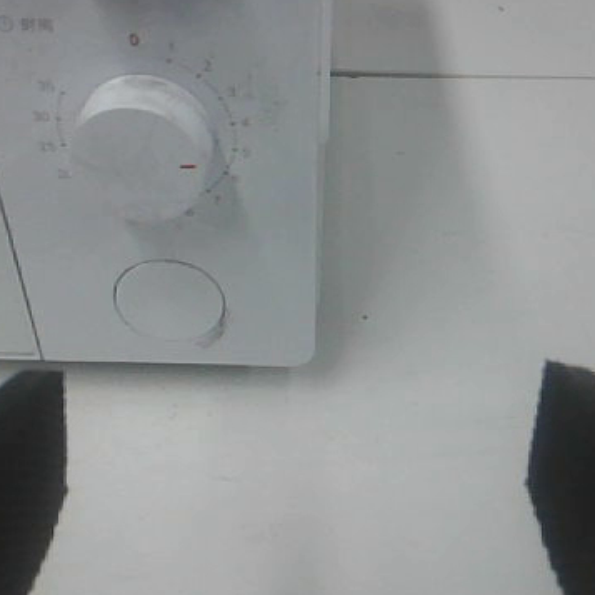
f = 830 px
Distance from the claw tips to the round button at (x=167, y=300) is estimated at 0.153 meters.
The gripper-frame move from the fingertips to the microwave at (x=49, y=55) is 0.063 meters left, 0.032 meters up and 0.119 meters forward.
